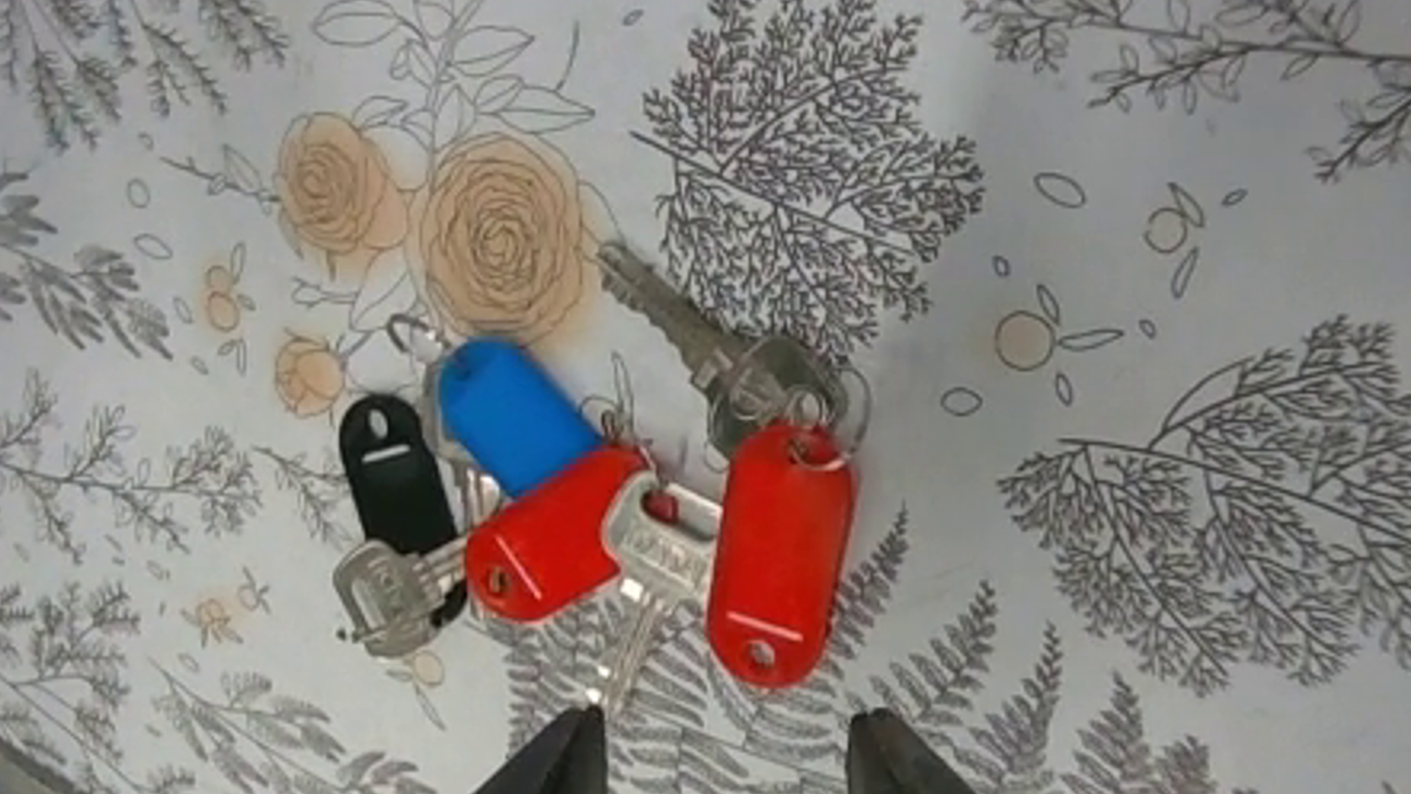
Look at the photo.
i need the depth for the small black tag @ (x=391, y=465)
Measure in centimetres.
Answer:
roughly 25.2 cm
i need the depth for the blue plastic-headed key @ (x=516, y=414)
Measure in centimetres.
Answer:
roughly 23.2 cm
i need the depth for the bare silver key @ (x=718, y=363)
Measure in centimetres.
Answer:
roughly 21.5 cm
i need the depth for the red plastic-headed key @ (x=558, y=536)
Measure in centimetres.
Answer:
roughly 23.2 cm
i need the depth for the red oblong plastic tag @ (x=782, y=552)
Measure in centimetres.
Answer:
roughly 21.3 cm
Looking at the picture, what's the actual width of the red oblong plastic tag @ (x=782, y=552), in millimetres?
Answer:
roughly 22 mm
